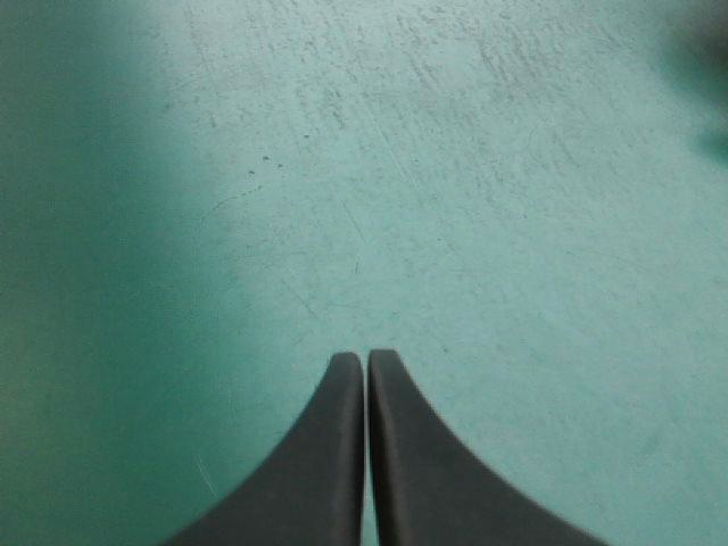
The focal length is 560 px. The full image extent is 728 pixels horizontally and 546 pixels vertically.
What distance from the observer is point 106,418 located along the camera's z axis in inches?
9.47

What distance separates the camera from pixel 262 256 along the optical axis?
0.953 ft

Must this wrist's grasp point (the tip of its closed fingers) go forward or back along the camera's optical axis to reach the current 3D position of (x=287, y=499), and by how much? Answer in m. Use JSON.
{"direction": "back", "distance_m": 0.053}

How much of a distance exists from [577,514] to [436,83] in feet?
0.867

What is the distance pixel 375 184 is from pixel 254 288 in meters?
0.093

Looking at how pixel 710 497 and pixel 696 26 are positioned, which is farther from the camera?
pixel 696 26

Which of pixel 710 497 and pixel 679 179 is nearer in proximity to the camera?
pixel 710 497

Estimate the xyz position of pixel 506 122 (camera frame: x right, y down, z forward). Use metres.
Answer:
(0.092, -0.077, 0.355)

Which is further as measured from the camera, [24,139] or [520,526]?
[24,139]

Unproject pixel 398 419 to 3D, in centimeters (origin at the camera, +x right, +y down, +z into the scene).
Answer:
(0.6, 2.7, 8.8)

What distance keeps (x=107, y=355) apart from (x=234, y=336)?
5.7cm

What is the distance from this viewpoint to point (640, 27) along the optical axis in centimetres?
41.6

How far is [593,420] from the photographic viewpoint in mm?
247

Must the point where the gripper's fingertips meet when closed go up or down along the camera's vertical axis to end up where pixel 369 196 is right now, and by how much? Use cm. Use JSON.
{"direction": "up", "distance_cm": 5.9}

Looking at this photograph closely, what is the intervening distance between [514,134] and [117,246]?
238 mm

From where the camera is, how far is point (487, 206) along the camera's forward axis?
31.4 cm

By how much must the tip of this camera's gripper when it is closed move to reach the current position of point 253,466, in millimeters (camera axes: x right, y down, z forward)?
(-45, 59, 111)

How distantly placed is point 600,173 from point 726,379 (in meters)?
0.129

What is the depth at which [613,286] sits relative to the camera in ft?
0.941

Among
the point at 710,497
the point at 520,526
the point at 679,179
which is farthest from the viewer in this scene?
the point at 679,179

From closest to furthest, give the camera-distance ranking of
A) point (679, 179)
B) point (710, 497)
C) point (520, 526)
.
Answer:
point (520, 526) → point (710, 497) → point (679, 179)

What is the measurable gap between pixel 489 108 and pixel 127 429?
27.4 cm

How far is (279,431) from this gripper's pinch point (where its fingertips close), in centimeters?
13.4

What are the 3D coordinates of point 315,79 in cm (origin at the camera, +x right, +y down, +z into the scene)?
(-2.9, -11.0, 37.4)

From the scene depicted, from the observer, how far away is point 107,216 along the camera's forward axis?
0.991ft

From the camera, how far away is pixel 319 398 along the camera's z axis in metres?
0.095

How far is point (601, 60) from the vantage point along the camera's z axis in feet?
1.287
